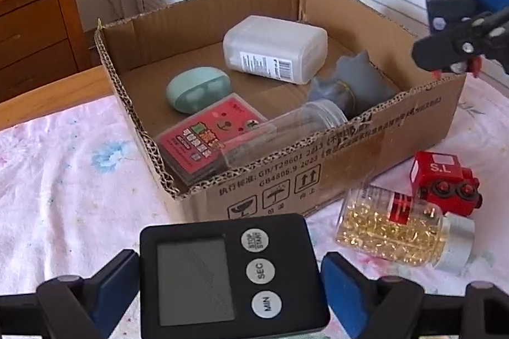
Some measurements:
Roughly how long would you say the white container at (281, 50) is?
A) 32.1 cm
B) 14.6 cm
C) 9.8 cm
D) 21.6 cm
C
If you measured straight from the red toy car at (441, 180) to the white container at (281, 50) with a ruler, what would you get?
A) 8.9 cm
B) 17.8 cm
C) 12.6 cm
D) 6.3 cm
B
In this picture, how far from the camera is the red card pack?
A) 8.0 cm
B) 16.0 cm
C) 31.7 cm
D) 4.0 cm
C
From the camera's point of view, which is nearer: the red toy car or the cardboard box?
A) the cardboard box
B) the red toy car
B
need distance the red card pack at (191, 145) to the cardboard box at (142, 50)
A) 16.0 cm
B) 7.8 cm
A
